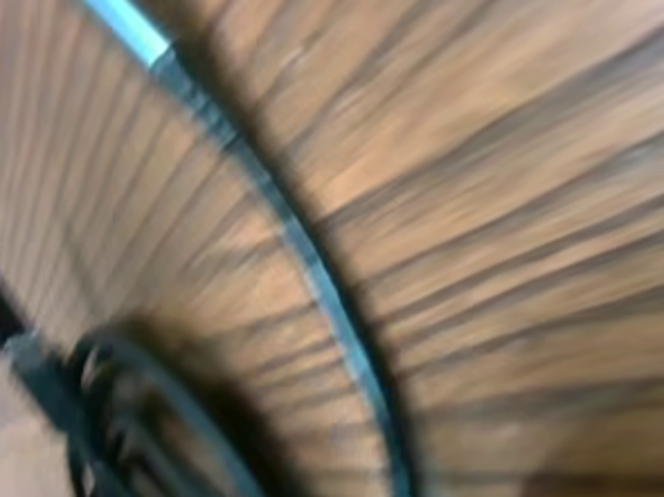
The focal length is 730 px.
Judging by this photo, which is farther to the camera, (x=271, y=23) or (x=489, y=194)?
(x=271, y=23)

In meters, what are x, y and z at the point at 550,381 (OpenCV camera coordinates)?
(0.026, 0.016, 0.083)

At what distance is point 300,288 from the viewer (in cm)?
11.8

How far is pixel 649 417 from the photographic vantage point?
0.07 metres

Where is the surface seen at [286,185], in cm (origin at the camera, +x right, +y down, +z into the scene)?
(-0.6, -0.9, 11.2)

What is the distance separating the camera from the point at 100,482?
0.632 ft

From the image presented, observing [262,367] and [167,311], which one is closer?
[262,367]

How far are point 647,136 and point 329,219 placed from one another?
50mm

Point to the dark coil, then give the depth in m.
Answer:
(154, 477), 0.179 m

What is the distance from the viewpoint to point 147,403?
0.17m

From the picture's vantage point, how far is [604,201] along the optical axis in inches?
2.78

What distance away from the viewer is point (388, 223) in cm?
9.7

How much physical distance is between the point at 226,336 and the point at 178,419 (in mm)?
33

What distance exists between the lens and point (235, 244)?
129 millimetres

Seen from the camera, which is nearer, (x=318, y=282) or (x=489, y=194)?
(x=489, y=194)

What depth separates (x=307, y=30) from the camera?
0.10 metres

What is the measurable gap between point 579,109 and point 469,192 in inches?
0.70

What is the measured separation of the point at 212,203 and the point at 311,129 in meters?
0.03
